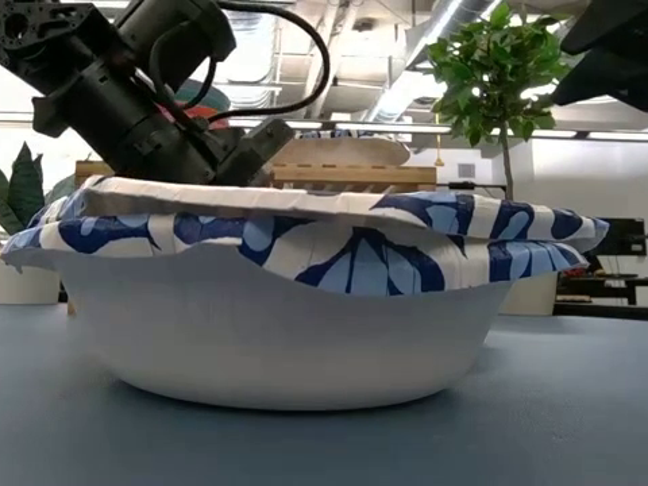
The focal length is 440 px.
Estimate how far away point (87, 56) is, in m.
0.34
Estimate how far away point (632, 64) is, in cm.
28.5
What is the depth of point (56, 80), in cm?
32.7
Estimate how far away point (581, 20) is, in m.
0.25
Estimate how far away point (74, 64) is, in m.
0.33
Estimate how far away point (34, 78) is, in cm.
32.0
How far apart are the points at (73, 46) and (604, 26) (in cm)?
33.5
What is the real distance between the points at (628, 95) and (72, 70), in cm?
42.1
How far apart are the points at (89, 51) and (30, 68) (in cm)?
4.9
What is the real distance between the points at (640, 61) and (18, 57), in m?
0.42
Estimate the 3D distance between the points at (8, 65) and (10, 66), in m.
0.001
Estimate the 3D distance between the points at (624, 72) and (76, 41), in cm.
37.3
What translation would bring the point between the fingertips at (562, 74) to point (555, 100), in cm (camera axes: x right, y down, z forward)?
0.8, 1.0, 1.8
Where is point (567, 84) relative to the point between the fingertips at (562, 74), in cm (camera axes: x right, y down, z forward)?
1.6, -0.1, 1.9
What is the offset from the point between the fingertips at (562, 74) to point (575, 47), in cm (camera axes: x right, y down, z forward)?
-0.8, -0.7, -2.3
